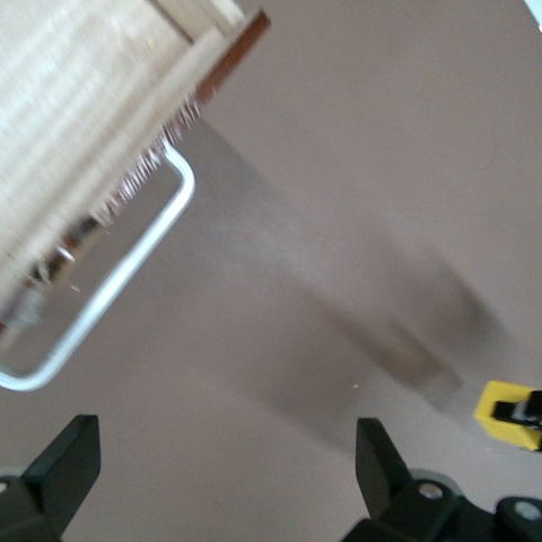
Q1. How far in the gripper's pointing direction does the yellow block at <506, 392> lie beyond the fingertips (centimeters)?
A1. 28.8 centimeters

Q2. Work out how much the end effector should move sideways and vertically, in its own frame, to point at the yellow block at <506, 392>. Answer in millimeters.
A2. right 275 millimeters, then down 86 millimeters

